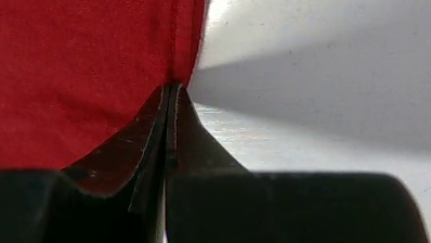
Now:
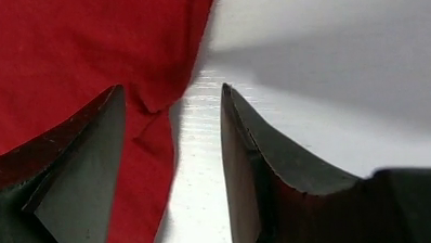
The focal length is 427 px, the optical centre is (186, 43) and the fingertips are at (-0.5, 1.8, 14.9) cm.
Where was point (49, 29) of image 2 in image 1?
[31, 88]
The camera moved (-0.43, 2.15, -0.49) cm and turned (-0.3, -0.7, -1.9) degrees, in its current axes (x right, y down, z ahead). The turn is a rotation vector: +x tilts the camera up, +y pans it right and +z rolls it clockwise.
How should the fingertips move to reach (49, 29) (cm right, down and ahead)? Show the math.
In image 1: (31, 88)
Lens distortion: small
Corrected for the turn = (31, 88) rotated by (0.3, 0.7, 1.9) degrees = (36, 80)
Parallax in y = 80 - 29 = 51 px
Pixels from centre = 80 - 43 = 37 px
Depth = (focal length * move down - pixels from centre * move ahead) / parallax = (427 * 2.15 - 37 * (-0.49)) / 51 = (918.05 - (-18.13)) / 51 = 936.18 / 51 = 18.4 cm
Right of the camera = (x - centre x) * depth / focal length = (49 - 186) * 18.4 / 427 = -5.9 cm
Down from the camera = (y - centre y) * depth / focal length = (29 - 43) * 18.4 / 427 = -0.6 cm
Offset = (right, down, depth) - fingertips = (-5.9, -0.6, 18.4) - (-0.5, 1.8, 14.9) = (-5.4, -2.4, 3.5) cm
If I closed now, would that point be between the fingertips? no
